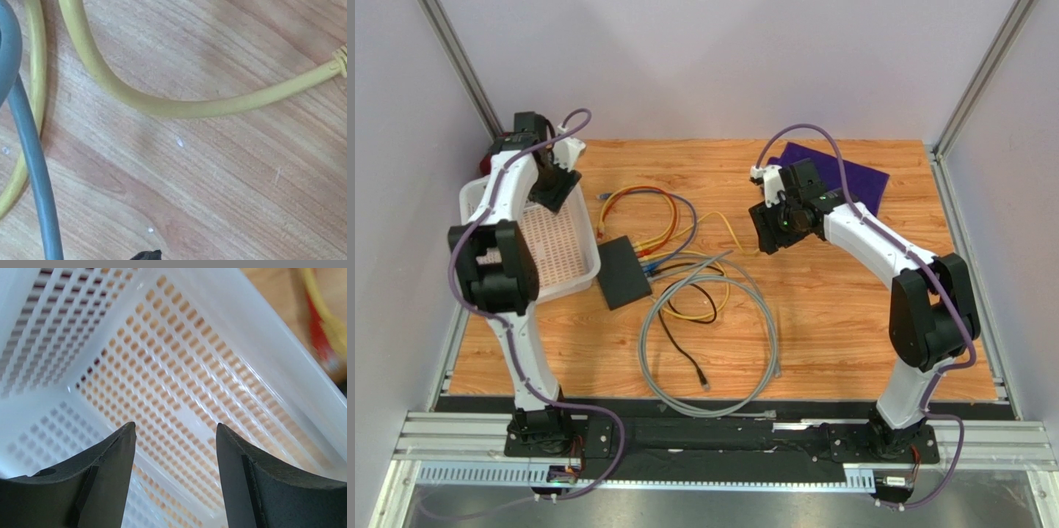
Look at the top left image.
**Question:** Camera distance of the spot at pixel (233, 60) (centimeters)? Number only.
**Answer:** 22.9

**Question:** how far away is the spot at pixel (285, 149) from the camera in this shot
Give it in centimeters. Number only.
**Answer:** 22.9

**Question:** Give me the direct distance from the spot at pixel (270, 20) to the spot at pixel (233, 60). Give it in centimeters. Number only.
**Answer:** 2.0

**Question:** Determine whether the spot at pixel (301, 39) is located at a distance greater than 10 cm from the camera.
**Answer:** Yes

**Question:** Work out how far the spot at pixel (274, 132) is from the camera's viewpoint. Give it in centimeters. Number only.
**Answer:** 22.9

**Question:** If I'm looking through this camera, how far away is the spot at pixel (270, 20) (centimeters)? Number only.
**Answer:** 22.4

